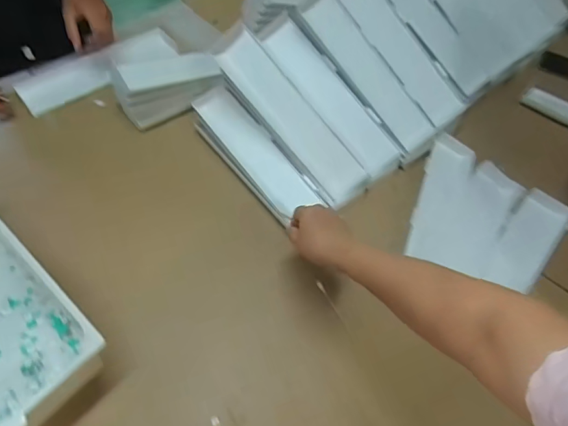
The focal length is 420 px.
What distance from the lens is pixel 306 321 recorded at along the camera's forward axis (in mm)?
596

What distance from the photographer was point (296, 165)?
0.74 metres

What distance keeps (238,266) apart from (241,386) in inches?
6.42

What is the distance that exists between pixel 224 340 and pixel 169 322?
0.263 feet

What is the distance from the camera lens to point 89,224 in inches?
22.67

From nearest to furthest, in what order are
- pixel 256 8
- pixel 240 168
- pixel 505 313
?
pixel 505 313 < pixel 240 168 < pixel 256 8

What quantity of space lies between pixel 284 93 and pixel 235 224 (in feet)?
0.82

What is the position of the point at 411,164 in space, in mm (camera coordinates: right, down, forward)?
(236, -90, 788)

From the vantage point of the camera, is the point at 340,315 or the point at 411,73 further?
the point at 411,73

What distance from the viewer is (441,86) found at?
81.9cm

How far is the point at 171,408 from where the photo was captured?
0.55 meters

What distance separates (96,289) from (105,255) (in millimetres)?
47

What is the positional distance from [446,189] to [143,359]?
57.2 centimetres

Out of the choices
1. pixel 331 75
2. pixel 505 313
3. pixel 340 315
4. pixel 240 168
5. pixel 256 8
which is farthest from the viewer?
pixel 256 8

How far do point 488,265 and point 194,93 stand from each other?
59.9cm

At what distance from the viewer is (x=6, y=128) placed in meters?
0.78

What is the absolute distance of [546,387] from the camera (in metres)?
0.26

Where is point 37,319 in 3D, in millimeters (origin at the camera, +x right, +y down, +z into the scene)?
(-354, 153, 608)

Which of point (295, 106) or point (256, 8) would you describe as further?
point (256, 8)

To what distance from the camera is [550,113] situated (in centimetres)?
88.7

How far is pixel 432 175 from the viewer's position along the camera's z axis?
30.18 inches

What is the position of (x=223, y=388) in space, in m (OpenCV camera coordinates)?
(-0.081, 0.235, 0.570)

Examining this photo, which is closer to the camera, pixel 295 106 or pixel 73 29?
pixel 295 106
